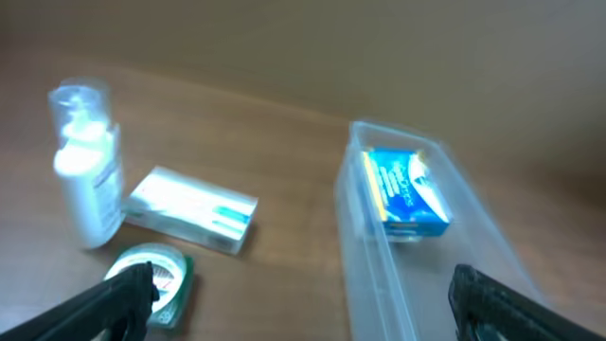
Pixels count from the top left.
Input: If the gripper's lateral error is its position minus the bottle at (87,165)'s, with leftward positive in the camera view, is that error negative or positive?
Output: negative
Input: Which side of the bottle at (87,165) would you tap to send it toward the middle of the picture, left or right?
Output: left
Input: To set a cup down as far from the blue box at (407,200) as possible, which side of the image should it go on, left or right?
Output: left
